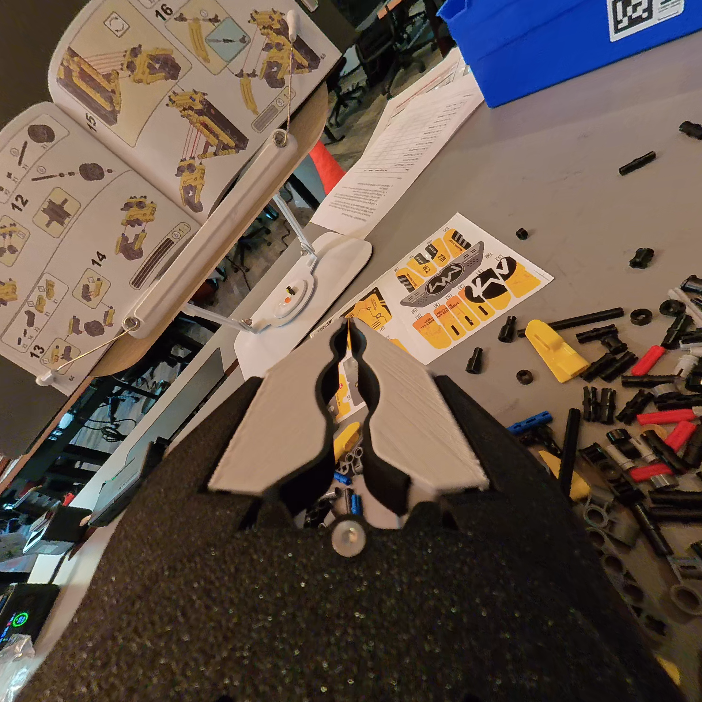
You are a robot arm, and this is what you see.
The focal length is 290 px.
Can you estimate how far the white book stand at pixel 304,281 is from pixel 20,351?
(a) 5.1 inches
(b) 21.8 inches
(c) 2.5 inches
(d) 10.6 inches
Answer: d
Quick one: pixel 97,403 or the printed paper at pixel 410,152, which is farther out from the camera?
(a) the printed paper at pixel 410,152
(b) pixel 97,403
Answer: b
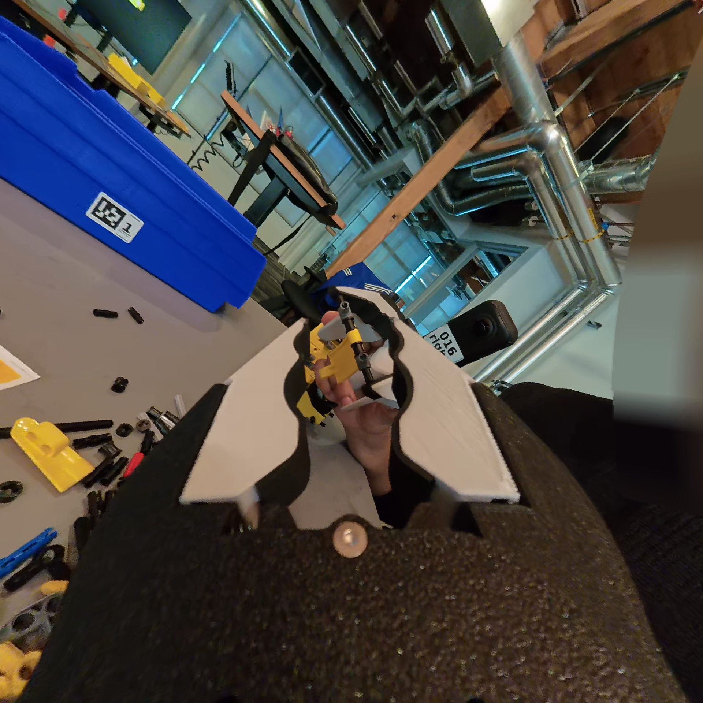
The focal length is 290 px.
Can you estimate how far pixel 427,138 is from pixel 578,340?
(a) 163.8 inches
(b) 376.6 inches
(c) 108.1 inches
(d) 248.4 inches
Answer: c
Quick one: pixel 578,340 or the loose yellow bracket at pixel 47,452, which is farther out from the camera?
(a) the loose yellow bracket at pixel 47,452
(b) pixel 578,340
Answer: b
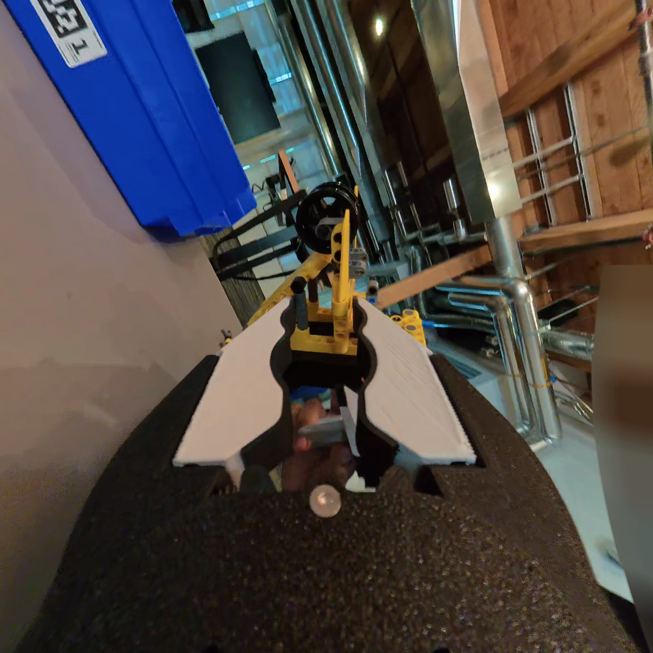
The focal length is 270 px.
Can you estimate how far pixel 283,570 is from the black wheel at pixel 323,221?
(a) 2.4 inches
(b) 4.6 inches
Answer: b
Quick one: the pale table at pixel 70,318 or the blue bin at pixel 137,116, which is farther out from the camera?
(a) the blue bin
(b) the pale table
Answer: a
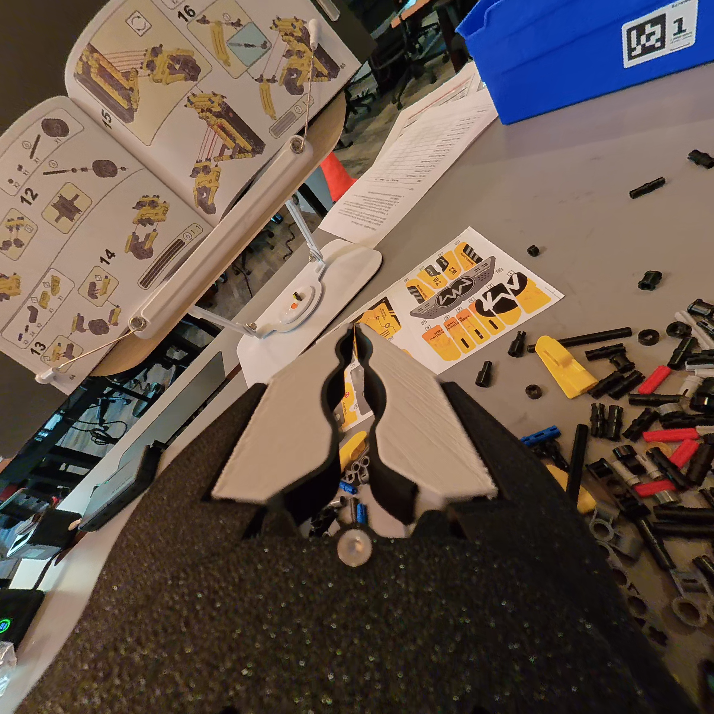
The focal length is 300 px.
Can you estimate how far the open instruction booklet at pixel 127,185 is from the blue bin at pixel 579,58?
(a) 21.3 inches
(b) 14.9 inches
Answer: b
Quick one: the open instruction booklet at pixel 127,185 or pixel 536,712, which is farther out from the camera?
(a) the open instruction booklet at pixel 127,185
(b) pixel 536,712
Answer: a
